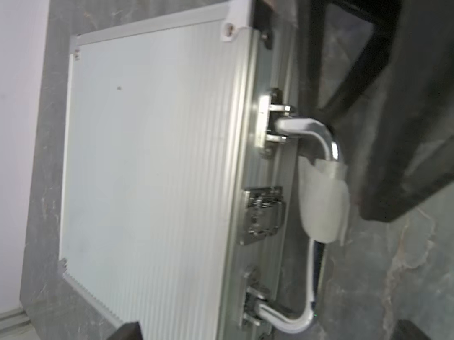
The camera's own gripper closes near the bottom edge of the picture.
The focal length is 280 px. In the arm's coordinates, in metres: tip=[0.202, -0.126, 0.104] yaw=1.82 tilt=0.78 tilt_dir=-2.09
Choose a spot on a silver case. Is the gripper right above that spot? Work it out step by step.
Silver case: at (169, 81)
Spot straight below the gripper: (351, 272)
Error right in the image ≈ -0.086 m
Error up in the image ≈ 0.109 m
Image right, in the arm's axes = (cos(yaw), sin(yaw)) = (cos(1.82), sin(1.82)) = (-0.247, 0.969)
Image up, in the arm's axes = (-sin(yaw), cos(yaw)) = (-0.969, -0.247)
Move = error right × image right + error up × image up = -0.086 × (-0.247, 0.969) + 0.109 × (-0.969, -0.247) = (-0.084, -0.110) m
New position = tip + move = (0.202, -0.126) + (-0.084, -0.110) = (0.118, -0.236) m
Distance to move = √((-0.084)² + (-0.110)²) = 0.138 m
Lined up (within 0.02 m)? 0.138 ≥ 0.02, so no
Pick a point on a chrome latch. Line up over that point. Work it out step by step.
Chrome latch: at (264, 212)
Spot straight below the gripper: (351, 272)
Error right in the image ≈ -0.034 m
Error up in the image ≈ 0.036 m
Image right, in the arm's axes = (cos(yaw), sin(yaw)) = (cos(1.82), sin(1.82)) = (-0.247, 0.969)
Image up, in the arm's axes = (-sin(yaw), cos(yaw)) = (-0.969, -0.247)
Move = error right × image right + error up × image up = -0.034 × (-0.247, 0.969) + 0.036 × (-0.969, -0.247) = (-0.026, -0.042) m
New position = tip + move = (0.202, -0.126) + (-0.026, -0.042) = (0.176, -0.168) m
Distance to move = √((-0.026)² + (-0.042)²) = 0.049 m
Lined up already (within 0.02 m)? 0.049 ≥ 0.02, so no
